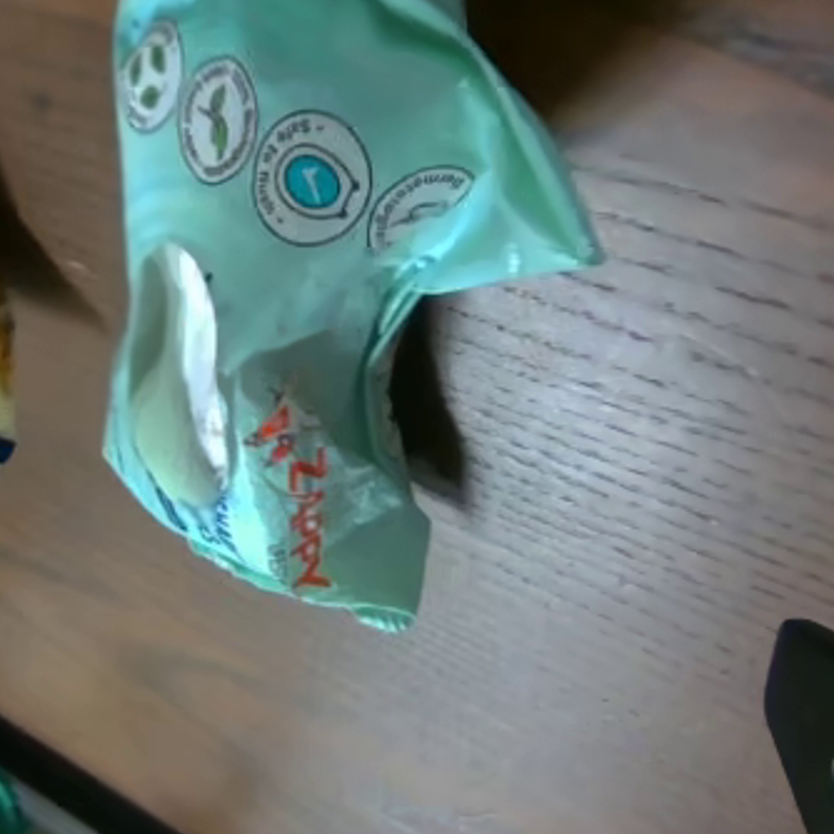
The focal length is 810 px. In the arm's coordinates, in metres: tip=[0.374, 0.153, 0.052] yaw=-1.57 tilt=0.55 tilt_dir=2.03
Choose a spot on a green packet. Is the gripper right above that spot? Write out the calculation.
Green packet: pixel (345, 178)
Where the gripper would land: (510, 417)
Offset right in the picture: about -0.014 m
Offset up in the picture: about 0.052 m
Picture right, in the arm's axes = (cos(yaw), sin(yaw)) = (cos(-1.57), sin(-1.57)) = (0.001, -1.000)
Picture up, in the arm's axes = (-sin(yaw), cos(yaw)) = (1.000, 0.001)
Move = offset right * picture right + offset up * picture up = -0.014 * (0.001, -1.000) + 0.052 * (1.000, 0.001) = (0.052, 0.014) m
New position = tip + move = (0.374, 0.153) + (0.052, 0.014) = (0.426, 0.167) m
Length of the move = sqrt(0.052^2 + 0.014^2) = 0.054 m
Lined up (within 0.02 m)? 0.054 >= 0.02, so no
